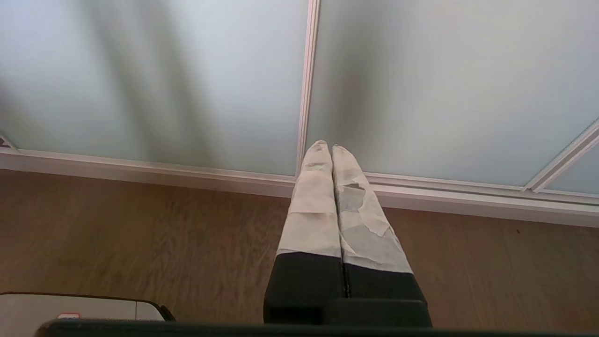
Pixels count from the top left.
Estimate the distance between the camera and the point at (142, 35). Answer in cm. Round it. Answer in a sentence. The depth at the point at (142, 35) is 54 centimetres.
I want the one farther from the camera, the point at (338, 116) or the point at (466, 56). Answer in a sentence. Between the point at (466, 56) and the point at (338, 116), the one that lies farther from the camera is the point at (338, 116).
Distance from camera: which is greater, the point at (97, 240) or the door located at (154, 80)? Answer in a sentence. Of the point at (97, 240) and the door located at (154, 80), the more remote from the camera is the point at (97, 240).
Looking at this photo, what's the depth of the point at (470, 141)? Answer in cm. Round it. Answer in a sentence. The camera's distance to the point at (470, 141) comes out to 69 centimetres.
